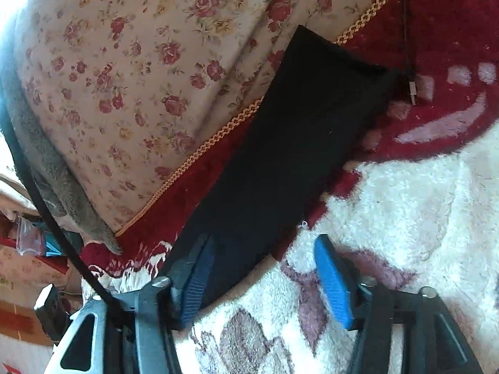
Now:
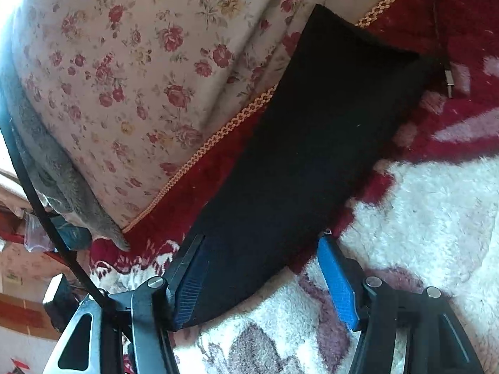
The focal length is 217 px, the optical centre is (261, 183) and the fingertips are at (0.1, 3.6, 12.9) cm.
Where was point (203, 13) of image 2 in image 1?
[200, 31]
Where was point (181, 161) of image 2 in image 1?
[175, 166]
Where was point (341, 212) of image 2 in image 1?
[315, 205]
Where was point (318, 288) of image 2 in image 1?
[297, 272]
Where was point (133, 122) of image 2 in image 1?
[131, 128]
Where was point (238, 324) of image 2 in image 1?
[228, 310]
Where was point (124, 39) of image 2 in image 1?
[125, 50]
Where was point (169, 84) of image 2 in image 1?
[166, 95]
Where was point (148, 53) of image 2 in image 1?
[148, 65]
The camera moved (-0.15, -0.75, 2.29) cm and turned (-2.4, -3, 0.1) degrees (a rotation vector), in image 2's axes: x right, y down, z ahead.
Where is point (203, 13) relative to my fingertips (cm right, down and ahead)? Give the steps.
Same point in image 1: (200, 31)
Lens distortion: too large to triangulate
Depth: about 13.7 cm
Right of the camera: about -4.9 cm
Down from the camera: about -14.6 cm
Offset = (right, down, depth) - fingertips = (-4.9, -14.6, 13.7) - (0.1, 3.6, 12.9) = (-5.0, -18.2, 0.8) cm
Would closing now pinch that exact spot? no
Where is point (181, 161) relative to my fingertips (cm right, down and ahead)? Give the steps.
Same point in image 1: (175, 166)
Lens distortion: small
Corrected for the turn = (175, 166) rotated by (2.4, 3, -0.1) degrees = (188, 157)
Disparity in x = 188 - 181 = 7 px, too small to triangulate
Depth: about 26.4 cm
Right of the camera: about -10.2 cm
Down from the camera: about -2.9 cm
Offset = (right, down, depth) - fingertips = (-10.2, -2.9, 26.4) - (0.1, 3.6, 12.9) = (-10.3, -6.5, 13.5) cm
Would closing now pinch that exact spot? no
